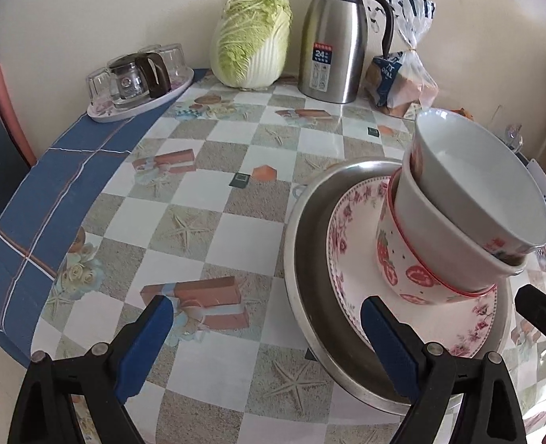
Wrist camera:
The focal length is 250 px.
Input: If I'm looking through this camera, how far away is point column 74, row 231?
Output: 23.4 cm
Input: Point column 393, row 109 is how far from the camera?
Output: 39.7 cm
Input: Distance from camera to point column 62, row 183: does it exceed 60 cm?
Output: no
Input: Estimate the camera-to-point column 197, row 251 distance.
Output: 22.8 cm
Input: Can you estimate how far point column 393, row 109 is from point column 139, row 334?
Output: 50.4 cm
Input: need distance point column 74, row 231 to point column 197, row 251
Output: 17.9 cm
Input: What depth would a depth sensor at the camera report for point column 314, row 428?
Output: 13.7 cm
